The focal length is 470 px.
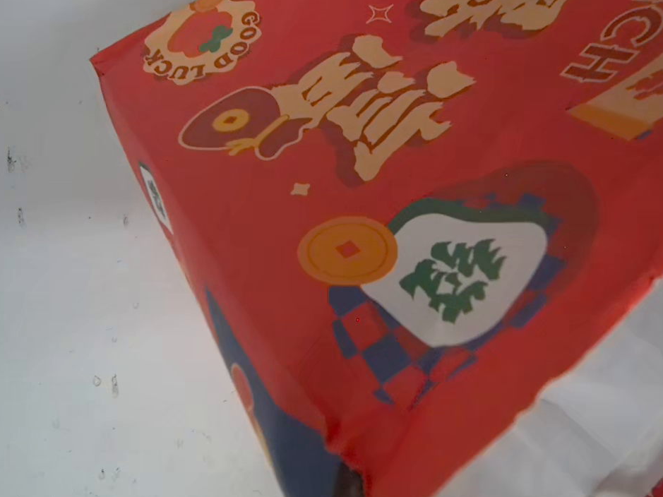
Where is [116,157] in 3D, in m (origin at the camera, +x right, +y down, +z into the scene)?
(-0.144, -0.059, 0.330)

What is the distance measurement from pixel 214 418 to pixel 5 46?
0.279 metres

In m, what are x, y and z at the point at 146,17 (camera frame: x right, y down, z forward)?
(-0.136, -0.162, 0.352)

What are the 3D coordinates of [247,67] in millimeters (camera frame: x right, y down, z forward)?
(-34, -71, 196)

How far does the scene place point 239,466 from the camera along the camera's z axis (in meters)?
0.299

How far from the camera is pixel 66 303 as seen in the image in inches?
12.20

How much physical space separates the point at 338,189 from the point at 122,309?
0.223 meters

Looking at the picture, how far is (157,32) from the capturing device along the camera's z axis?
248 mm

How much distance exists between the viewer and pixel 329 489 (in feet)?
0.315

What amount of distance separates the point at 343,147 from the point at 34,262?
25.2cm

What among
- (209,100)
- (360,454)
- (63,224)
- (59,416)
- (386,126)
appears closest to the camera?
(360,454)

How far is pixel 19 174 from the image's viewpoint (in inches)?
12.73

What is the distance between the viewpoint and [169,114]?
188 mm

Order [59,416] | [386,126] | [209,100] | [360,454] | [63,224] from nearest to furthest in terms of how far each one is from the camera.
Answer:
[360,454] → [386,126] → [209,100] → [59,416] → [63,224]

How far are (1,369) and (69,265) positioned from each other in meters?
0.065

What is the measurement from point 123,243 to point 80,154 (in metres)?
0.066

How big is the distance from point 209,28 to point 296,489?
0.199 meters

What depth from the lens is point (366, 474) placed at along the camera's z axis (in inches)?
3.54

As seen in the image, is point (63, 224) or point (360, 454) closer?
point (360, 454)

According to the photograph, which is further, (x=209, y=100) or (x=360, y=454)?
(x=209, y=100)

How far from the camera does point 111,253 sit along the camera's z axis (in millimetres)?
318

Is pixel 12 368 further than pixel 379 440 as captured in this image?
Yes

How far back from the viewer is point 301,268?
125 millimetres
